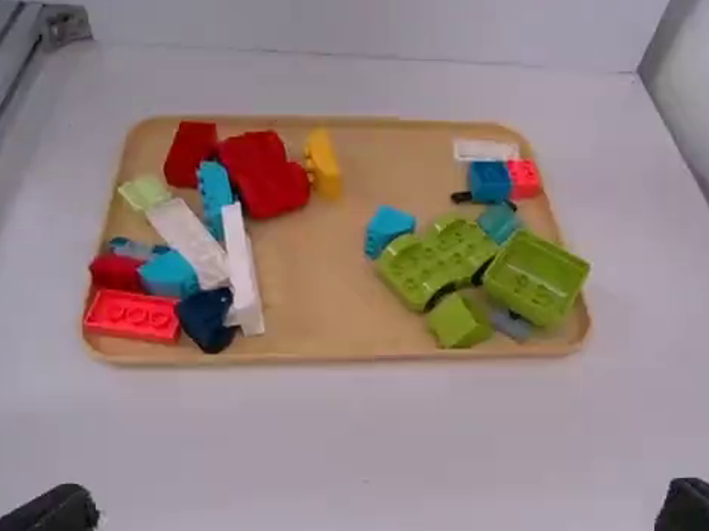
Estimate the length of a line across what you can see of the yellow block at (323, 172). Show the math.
True size ~ 6.3 cm
Edges: (311, 132), (332, 199)
Size in pixels = sqrt((332 - 311)**2 + (199 - 132)**2) = 70 px
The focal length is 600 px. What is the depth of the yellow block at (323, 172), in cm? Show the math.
Depth = focal length * true size / size in pixels = 600 * 6.3 / 70 = 54.0 cm
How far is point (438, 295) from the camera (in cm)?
44.9
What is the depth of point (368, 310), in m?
0.458
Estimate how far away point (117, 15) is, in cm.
62.3
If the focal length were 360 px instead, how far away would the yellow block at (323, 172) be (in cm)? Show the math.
Depth = focal length * true size / size in pixels = 360 * 6.3 / 70 = 32.4 cm
